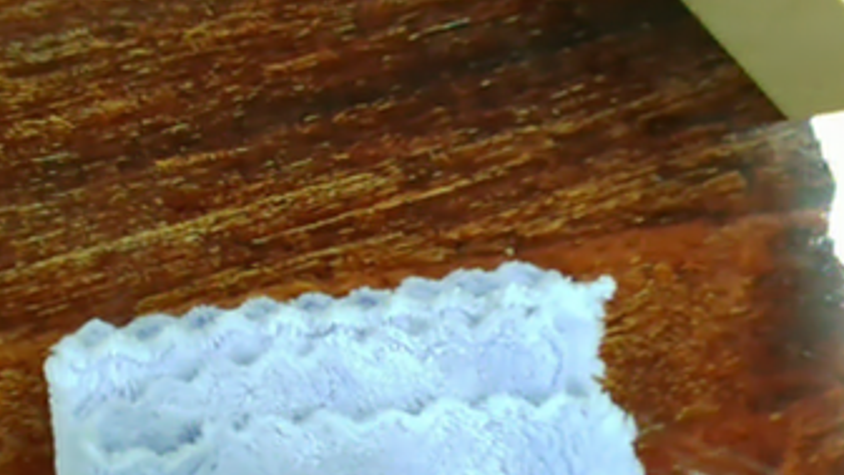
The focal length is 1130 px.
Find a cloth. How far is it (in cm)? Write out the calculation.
Location: (317, 431)
Opposite edges: (56, 439), (626, 415)
Size in the image = sqrt((626 - 56)^2 + (439 - 415)^2) = 571 px
True size: about 14.4 cm
Depth = focal length * true size / size in the image = 1130 * 14.4 / 571 = 28.5 cm
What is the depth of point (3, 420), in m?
0.30
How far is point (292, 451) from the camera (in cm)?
27.6
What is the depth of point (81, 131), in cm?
29.6
